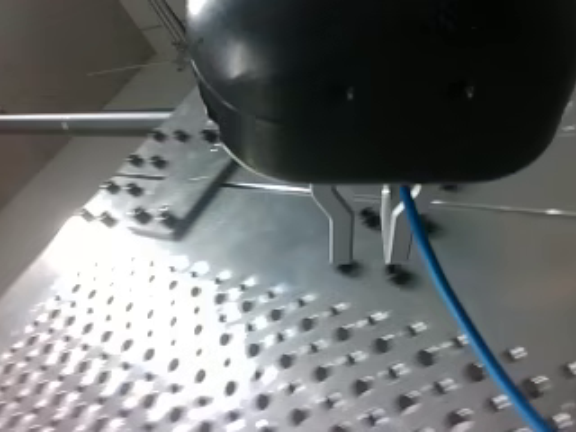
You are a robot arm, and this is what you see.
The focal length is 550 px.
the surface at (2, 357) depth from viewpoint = 34 centimeters.
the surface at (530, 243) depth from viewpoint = 22 centimeters.
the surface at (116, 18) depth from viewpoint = 270 centimeters.
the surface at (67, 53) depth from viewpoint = 256 centimeters.
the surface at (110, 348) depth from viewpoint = 30 centimeters.
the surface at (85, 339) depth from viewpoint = 32 centimeters.
